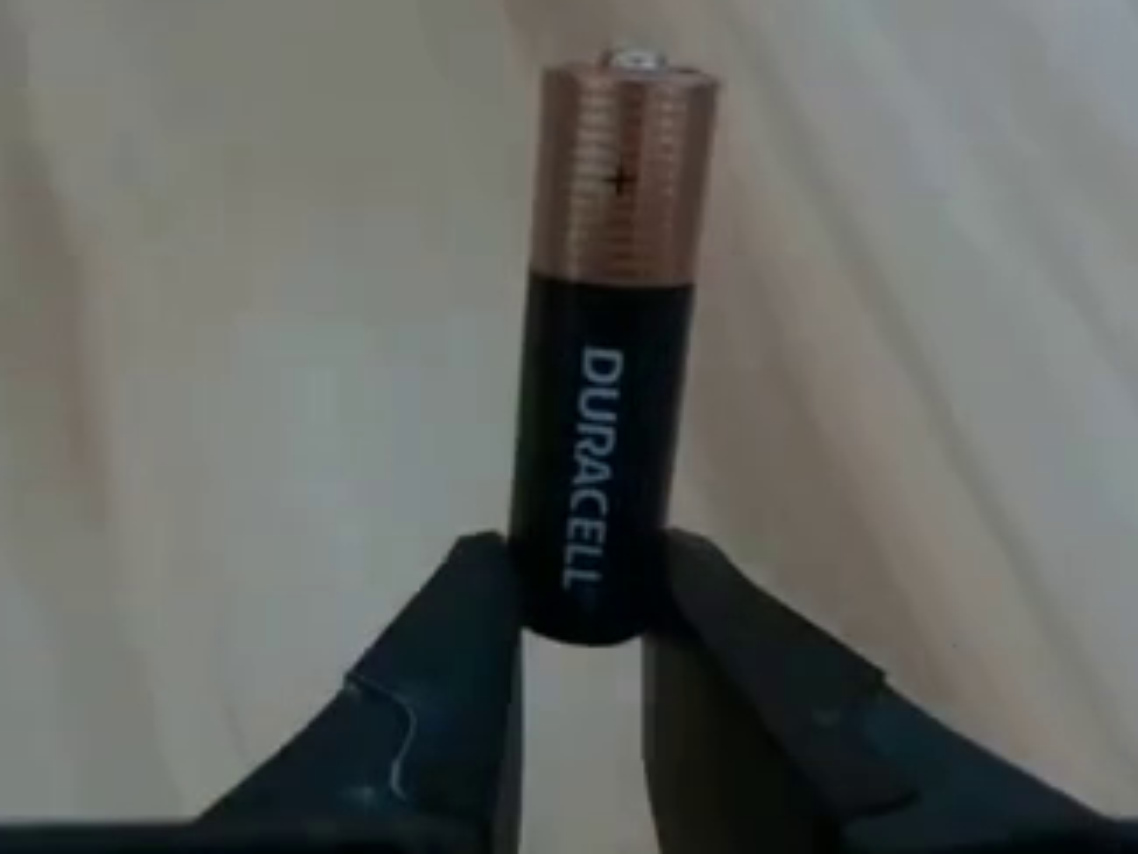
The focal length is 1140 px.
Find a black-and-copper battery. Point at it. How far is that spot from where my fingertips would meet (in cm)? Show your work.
Where the fingertips would meet: pixel (568, 583), depth ≈ 10.9 cm
Black-and-copper battery: pixel (625, 159), depth ≈ 8.8 cm
Ahead = object depth − fingertip depth = 8.8 − 10.9 = -2.1 cm
Right of the fingertips ≈ 0.2 cm
Down from the fingertips ≈ -3.6 cm
Straight-line distance = √(ahead² + right² + down²) = √((-2.1)² + 0.2² + (-3.6)²) = 4.2 cm
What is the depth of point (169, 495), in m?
0.221
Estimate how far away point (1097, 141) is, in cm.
24.6
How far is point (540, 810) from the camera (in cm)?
19.6
